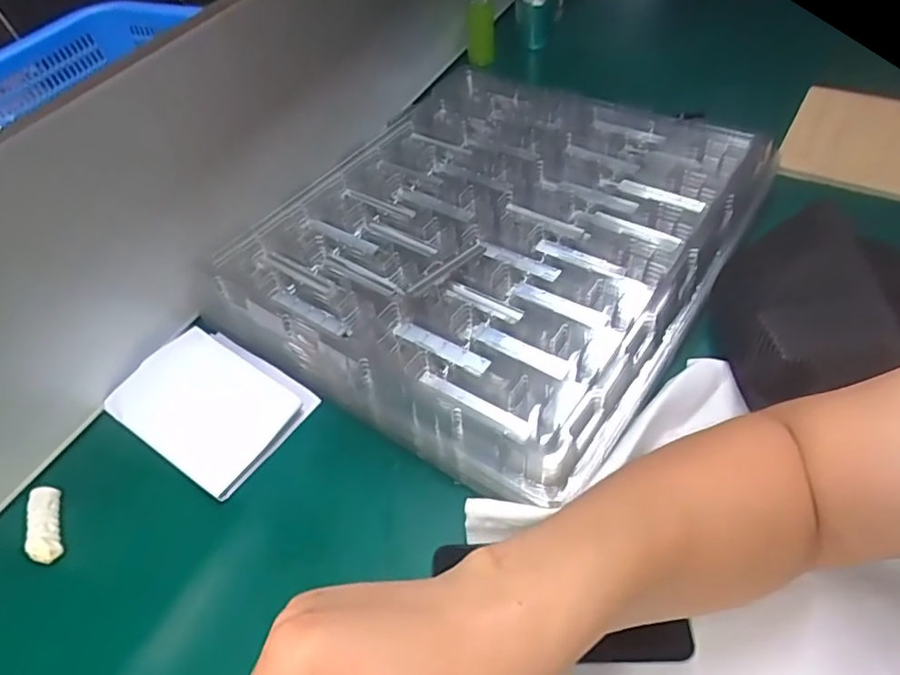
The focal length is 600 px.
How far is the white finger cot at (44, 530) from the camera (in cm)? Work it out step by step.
Opposite edges: (44, 486), (44, 564)
True size ≈ 5.7 cm
Size in pixels = 564 - 486 = 78 px
Depth = focal length · true size / size in pixels = 600 · 5.7 / 78 = 43.8 cm
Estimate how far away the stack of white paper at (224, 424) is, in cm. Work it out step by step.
Opposite edges: (147, 357), (270, 454)
True size ≈ 13.1 cm
Size in pixels = √((270 - 147)² + (454 - 357)²) = 157 px
Depth = focal length · true size / size in pixels = 600 · 13.1 / 157 = 50.1 cm
